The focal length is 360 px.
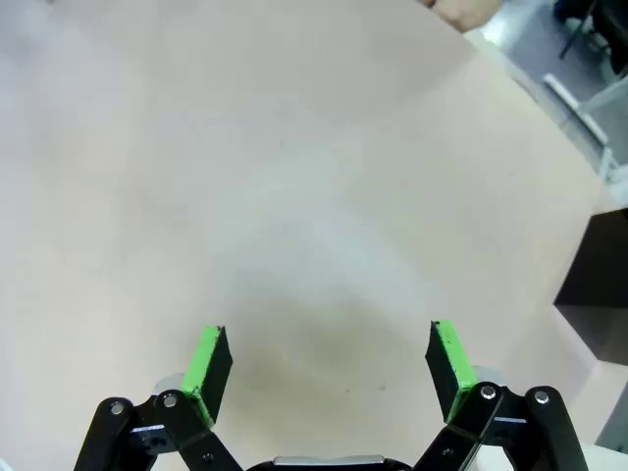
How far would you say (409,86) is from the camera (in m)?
0.273

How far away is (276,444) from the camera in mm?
235

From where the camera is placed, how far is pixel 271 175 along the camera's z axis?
0.251 metres

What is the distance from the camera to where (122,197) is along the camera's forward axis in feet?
0.772

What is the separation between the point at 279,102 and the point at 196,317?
0.554 feet

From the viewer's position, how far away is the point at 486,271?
26.8 centimetres

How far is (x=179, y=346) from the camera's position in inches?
9.14

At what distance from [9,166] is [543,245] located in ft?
1.574

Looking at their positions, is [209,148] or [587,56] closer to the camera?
[209,148]

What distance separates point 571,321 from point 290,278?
0.265 meters

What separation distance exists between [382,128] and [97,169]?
223 millimetres

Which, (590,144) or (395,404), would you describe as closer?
(395,404)

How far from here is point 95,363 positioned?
222mm

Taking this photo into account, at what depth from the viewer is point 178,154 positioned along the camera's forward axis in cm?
24.4

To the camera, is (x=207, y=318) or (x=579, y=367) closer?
(x=207, y=318)

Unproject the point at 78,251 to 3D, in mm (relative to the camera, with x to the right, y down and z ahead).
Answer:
(-177, 6, 227)

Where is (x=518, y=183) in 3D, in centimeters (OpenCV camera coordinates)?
(18.2, -5.4, 28.0)

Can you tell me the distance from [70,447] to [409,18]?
48.5cm

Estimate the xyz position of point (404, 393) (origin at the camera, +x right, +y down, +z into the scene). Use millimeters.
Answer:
(68, 114, 251)

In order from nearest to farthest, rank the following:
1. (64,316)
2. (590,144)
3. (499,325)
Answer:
(64,316) → (499,325) → (590,144)

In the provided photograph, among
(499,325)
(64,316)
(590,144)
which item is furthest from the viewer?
(590,144)

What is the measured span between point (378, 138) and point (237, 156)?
10.7cm

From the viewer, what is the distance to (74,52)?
0.238 meters
